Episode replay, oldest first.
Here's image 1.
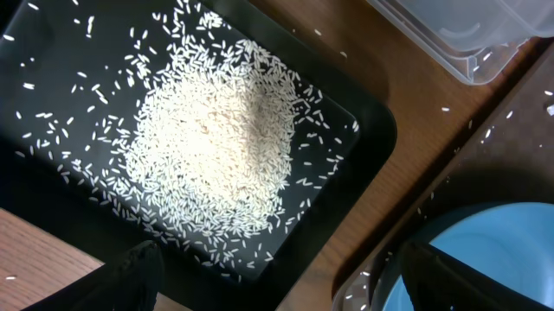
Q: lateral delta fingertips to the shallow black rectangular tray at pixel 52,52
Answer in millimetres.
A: left by 157 mm
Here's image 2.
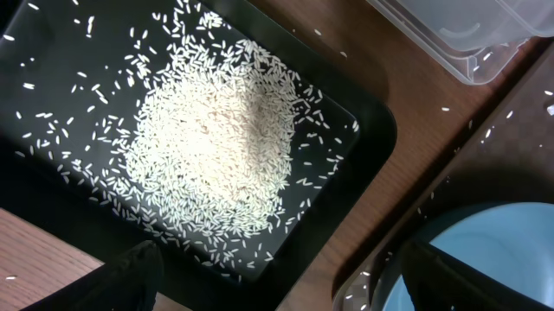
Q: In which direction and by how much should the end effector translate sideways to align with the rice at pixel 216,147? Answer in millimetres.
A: left by 46 mm
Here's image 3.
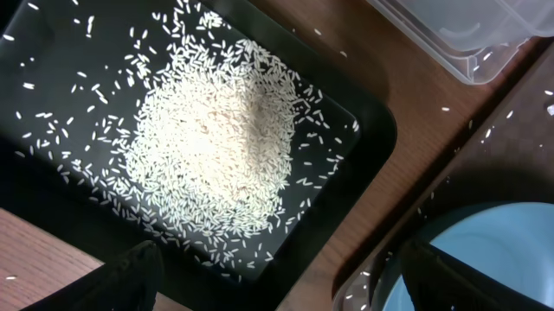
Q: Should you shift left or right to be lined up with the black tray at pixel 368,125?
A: right
